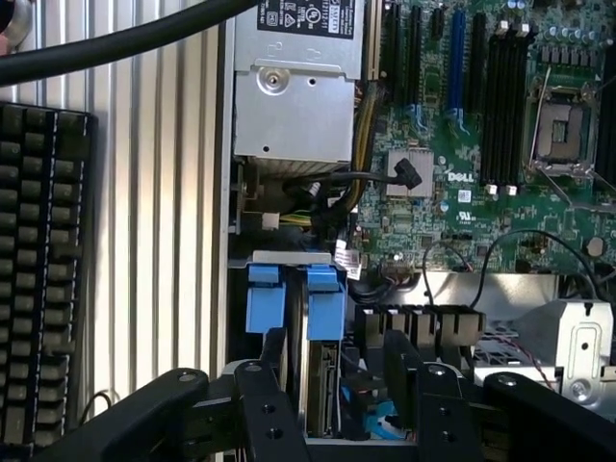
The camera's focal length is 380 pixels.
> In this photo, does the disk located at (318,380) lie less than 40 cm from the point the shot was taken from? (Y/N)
Y
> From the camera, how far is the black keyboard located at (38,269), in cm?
around 31.7 cm
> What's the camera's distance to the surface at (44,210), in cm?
around 31.3 cm
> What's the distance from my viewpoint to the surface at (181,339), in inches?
around 14.6 in
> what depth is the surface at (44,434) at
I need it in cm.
around 32.5 cm
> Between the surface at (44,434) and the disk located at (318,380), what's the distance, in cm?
around 26.8 cm
